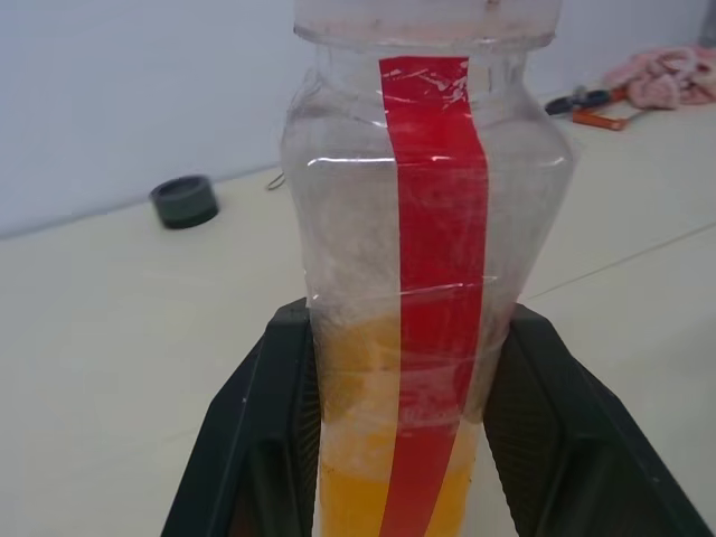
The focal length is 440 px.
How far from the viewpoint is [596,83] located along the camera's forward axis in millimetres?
691

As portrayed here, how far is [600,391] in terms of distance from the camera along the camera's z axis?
0.065m

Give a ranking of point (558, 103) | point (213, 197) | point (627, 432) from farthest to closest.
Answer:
point (558, 103), point (213, 197), point (627, 432)

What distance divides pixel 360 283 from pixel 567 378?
33 millimetres

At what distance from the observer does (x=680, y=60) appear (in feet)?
1.858

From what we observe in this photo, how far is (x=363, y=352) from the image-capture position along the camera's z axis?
7.1 centimetres

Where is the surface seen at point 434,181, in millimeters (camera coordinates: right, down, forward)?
(10, -12, 61)

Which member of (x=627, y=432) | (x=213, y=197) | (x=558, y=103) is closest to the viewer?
(x=627, y=432)

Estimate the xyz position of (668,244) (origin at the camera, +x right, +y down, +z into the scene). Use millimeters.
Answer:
(224, -19, 317)

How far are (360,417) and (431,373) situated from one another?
1.5cm

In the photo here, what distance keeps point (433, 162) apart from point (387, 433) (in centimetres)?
4.6

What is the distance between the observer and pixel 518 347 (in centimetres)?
6.9

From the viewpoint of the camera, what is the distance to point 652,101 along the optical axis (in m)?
0.545

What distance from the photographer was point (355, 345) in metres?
0.071

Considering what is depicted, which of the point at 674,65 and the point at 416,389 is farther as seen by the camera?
the point at 674,65

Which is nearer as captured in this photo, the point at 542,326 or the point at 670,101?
the point at 542,326

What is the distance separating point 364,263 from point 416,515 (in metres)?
0.052

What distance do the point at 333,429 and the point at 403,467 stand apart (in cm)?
1.4

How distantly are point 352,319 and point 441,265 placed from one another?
0.016 m

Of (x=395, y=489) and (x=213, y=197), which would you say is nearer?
(x=395, y=489)

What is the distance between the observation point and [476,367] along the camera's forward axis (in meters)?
0.072

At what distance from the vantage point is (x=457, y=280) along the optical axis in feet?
0.214

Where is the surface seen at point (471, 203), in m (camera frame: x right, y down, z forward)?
(0.016, -0.009, 0.062)
